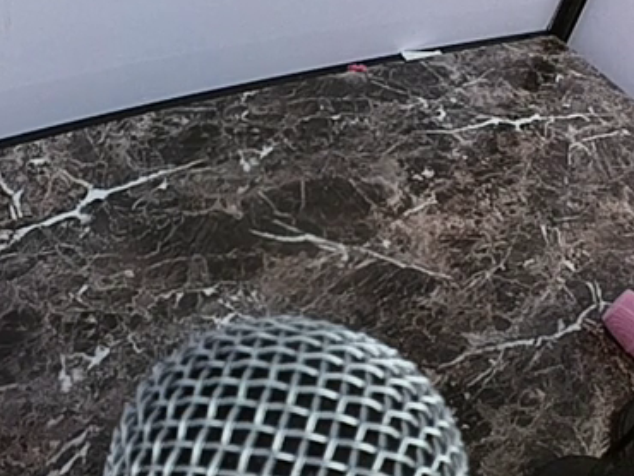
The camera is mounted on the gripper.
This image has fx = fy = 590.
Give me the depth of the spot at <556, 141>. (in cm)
I'd say 65.4cm.
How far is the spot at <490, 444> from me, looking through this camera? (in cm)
It's roughly 39.1cm from the lens.
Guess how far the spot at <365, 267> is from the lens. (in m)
Roughly 0.472m.
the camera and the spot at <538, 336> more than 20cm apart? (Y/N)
Y
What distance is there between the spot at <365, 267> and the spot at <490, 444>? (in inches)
I get 6.7in.
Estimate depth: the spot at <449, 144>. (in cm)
It's 60.1cm away.
